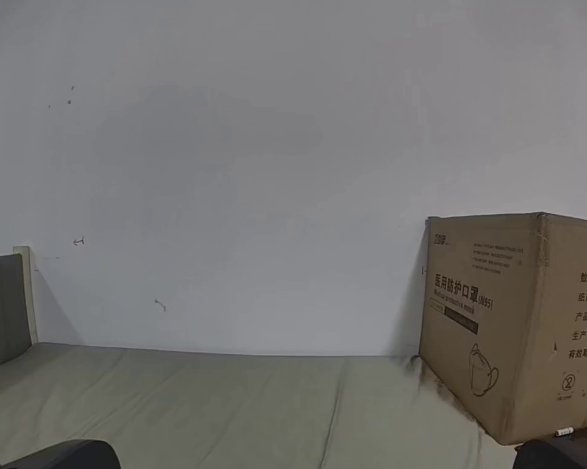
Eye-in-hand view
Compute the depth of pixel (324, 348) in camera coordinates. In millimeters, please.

1155 mm

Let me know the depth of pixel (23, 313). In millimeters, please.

1058 mm

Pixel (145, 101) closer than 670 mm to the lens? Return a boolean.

false

